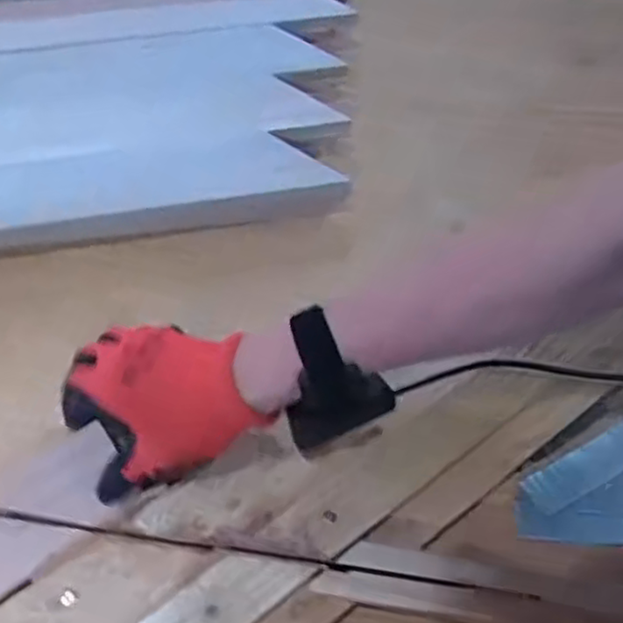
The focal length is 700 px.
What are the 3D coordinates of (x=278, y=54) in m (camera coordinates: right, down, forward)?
(-0.029, -0.224, 0.608)

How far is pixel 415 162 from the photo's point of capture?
0.610 metres

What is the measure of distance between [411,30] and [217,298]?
1.140ft

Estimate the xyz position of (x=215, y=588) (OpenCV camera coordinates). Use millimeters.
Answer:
(-59, 170, 425)

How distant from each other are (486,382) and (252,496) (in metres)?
0.178

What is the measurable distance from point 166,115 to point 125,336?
216 millimetres

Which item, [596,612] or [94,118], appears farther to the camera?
[94,118]

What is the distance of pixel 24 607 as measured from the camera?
0.429 metres

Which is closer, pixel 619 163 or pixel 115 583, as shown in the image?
pixel 115 583

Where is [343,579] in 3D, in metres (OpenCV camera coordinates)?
(0.020, 0.165, 0.431)

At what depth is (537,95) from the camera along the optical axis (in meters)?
0.676

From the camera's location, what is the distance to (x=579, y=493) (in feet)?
1.644

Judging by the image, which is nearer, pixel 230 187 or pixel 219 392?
pixel 219 392

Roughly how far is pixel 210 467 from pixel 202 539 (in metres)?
0.048

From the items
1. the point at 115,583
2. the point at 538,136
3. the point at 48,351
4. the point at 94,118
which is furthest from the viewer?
the point at 538,136

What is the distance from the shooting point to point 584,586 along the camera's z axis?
44.9 centimetres

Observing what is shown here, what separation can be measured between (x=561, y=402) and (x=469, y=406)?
7.4 cm

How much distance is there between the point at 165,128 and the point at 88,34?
0.125 metres

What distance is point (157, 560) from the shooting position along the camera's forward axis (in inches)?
17.51

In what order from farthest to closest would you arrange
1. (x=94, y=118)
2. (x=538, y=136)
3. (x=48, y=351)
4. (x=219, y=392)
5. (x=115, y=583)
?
(x=538, y=136)
(x=94, y=118)
(x=48, y=351)
(x=115, y=583)
(x=219, y=392)

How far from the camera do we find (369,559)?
438mm

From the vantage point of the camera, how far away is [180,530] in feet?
1.490

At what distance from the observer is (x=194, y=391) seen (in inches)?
15.59
